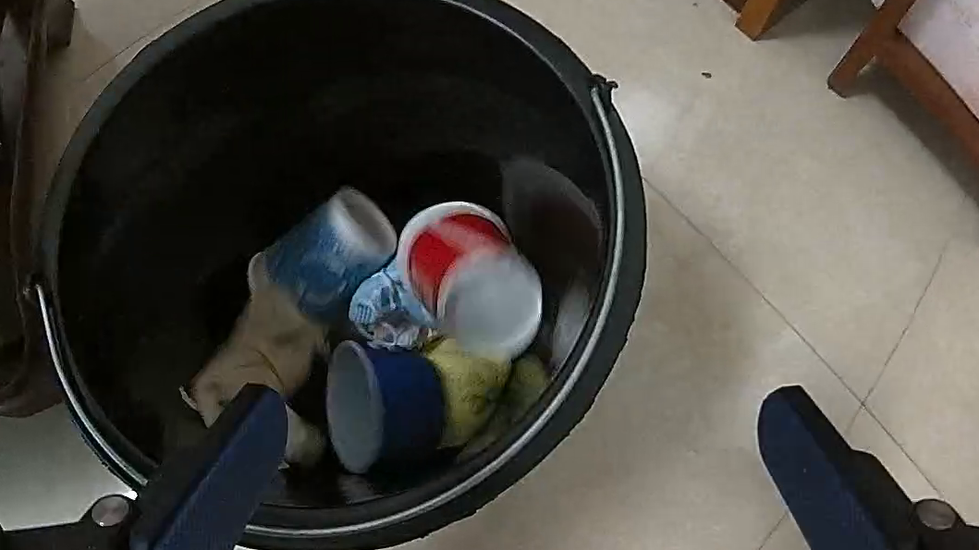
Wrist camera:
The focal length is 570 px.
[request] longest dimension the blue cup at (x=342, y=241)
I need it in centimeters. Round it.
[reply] 7 cm
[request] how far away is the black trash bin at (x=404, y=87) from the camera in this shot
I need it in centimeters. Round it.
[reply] 29 cm
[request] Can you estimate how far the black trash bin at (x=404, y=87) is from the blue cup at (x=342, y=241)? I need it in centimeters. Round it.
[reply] 9 cm
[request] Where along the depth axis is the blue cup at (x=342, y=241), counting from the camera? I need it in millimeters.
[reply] 314 mm
